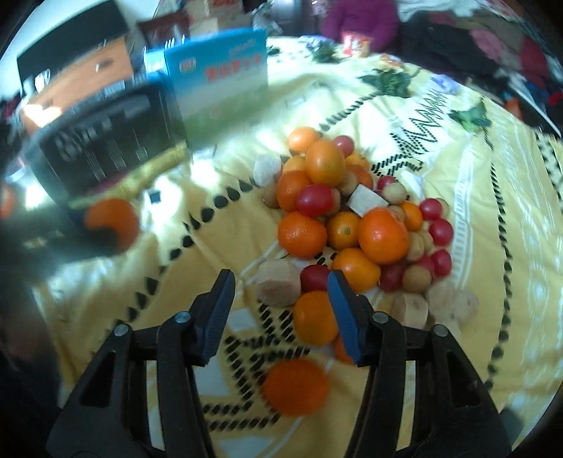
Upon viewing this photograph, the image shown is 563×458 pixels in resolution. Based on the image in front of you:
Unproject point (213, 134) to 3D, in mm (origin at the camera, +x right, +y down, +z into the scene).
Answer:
(-94, -131, 287)

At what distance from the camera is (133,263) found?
174 mm

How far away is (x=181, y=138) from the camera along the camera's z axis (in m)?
0.242

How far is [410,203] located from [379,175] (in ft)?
0.202

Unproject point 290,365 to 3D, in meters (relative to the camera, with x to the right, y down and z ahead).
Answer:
(0.009, 0.093, 0.121)

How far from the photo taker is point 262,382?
120 millimetres

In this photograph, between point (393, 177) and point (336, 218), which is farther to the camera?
point (393, 177)

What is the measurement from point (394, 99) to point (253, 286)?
0.500 m

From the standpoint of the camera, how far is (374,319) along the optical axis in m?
0.074

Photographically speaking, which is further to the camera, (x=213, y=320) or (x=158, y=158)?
(x=158, y=158)

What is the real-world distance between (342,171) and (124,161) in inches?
9.05

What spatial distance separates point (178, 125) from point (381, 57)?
0.787 meters

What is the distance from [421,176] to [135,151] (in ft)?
1.132

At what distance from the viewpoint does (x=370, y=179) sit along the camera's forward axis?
197 millimetres

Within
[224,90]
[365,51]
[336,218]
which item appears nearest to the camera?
[336,218]

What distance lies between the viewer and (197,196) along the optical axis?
212mm

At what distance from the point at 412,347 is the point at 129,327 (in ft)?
0.361

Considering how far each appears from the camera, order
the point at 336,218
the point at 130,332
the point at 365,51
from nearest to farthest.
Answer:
the point at 130,332, the point at 336,218, the point at 365,51

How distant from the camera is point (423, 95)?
1.454 ft

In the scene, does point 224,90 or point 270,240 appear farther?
point 224,90

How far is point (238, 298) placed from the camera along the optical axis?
0.527ft

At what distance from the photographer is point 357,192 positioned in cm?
18.4

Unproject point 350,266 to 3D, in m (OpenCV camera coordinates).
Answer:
(0.057, 0.033, 0.160)
